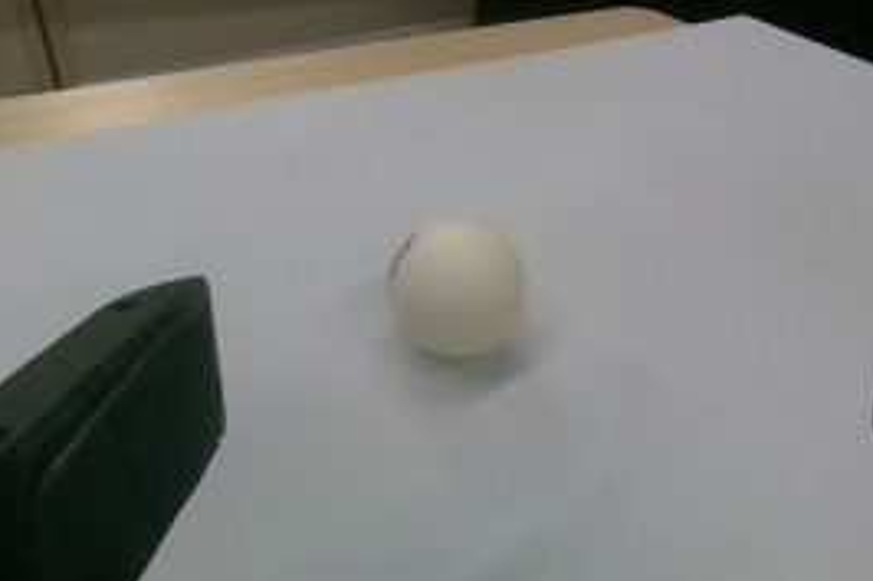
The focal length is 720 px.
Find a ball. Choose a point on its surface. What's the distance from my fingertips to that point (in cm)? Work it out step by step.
Where the fingertips would meet: pixel (536, 306), depth ≈ 11.4 cm
Ball: pixel (457, 290), depth ≈ 19.1 cm
Forward = object depth - fingertip depth = 19.1 - 11.4 = 7.7 cm
Right of the fingertips ≈ -1.4 cm
Down from the fingertips ≈ 0.1 cm
Total distance = √(forward² + right² + down²) = √(7.7² + (-1.4)² + 0.1²) = 7.8 cm
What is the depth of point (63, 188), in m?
0.265
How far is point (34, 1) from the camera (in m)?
1.228
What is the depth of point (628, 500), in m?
0.178
